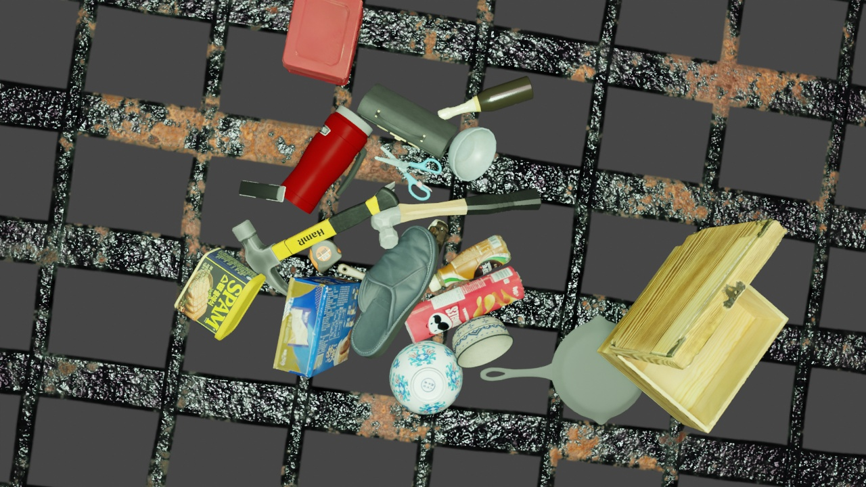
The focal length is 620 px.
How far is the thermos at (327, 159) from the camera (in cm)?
116.7
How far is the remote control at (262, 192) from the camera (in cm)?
115.2
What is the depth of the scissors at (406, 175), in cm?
120.5
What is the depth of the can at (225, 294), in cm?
114.4
